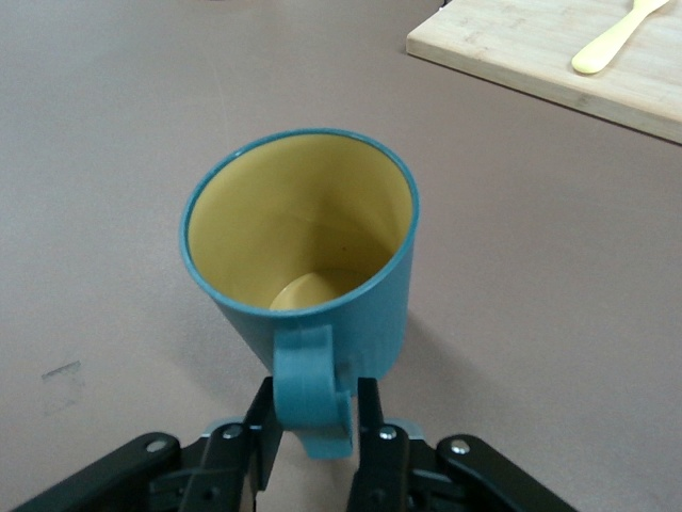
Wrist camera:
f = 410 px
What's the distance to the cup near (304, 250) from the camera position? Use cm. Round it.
I'd estimate 22 centimeters.
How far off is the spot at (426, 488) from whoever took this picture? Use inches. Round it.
It's 4 inches away.
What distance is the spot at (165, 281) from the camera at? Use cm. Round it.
About 25 centimeters from the camera.
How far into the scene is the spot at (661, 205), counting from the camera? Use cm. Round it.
Depth: 25 centimeters.
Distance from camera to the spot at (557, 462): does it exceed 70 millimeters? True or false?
True.
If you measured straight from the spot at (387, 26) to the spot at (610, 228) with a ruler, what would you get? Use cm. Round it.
Just about 29 centimeters.
